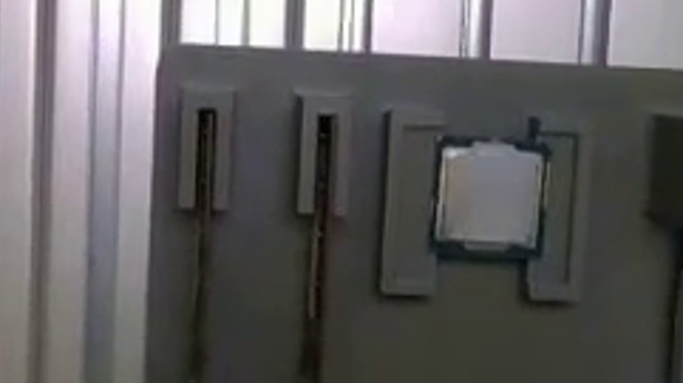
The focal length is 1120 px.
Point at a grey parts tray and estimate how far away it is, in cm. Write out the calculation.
Position in the image: (486, 273)
Endpoints: (149, 342), (667, 367)
Size in pixels = √((667 − 149)² + (367 − 342)²) = 519 px
Actual size ≈ 17.0 cm
Depth = focal length × actual size ÷ size in pixels = 1120 × 17.0 ÷ 519 = 36.7 cm
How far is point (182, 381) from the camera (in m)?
0.361
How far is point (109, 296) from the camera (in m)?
0.368
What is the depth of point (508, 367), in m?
0.366
